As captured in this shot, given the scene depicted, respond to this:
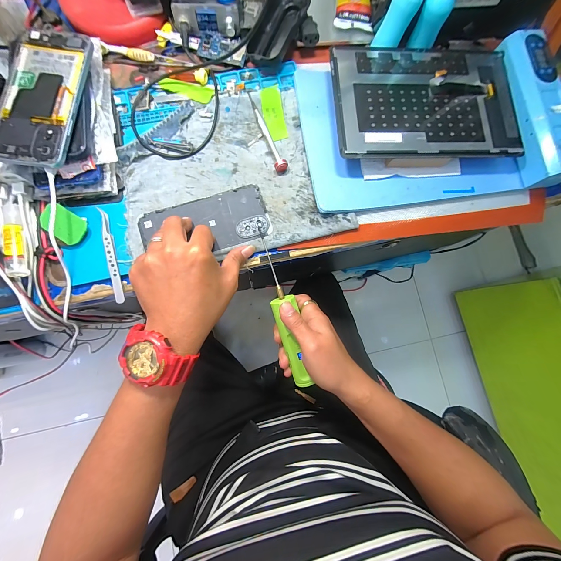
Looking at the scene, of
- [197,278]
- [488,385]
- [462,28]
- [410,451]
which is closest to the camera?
[197,278]

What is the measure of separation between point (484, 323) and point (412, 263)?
0.679m

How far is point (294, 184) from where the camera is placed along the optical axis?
0.340 metres

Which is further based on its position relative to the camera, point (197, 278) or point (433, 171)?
point (433, 171)

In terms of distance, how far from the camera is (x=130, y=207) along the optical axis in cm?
32.2

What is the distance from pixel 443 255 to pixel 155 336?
129.8 centimetres

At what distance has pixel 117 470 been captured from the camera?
233 millimetres

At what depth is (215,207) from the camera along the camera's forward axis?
33.1cm

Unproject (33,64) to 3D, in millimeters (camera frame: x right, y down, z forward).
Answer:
(-274, -240, 283)

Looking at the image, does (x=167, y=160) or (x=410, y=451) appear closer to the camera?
(x=410, y=451)

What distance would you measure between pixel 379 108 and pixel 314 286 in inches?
16.35

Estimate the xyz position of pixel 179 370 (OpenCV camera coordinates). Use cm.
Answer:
(-9.5, 8.5, 23.9)

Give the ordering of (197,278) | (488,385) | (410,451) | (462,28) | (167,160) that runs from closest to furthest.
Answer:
1. (197,278)
2. (410,451)
3. (167,160)
4. (462,28)
5. (488,385)

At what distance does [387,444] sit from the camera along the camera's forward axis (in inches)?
12.34

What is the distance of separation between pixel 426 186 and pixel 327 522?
1.340 ft

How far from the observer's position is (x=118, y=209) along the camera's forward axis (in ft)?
1.043

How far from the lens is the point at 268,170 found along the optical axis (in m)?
0.343

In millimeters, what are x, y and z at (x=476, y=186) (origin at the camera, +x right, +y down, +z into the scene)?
(273, -131, 355)

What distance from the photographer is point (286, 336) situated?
0.329 metres

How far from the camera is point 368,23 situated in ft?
1.199

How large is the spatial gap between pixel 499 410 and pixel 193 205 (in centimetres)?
135.5

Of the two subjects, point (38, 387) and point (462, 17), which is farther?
point (38, 387)

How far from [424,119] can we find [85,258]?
1.522 feet
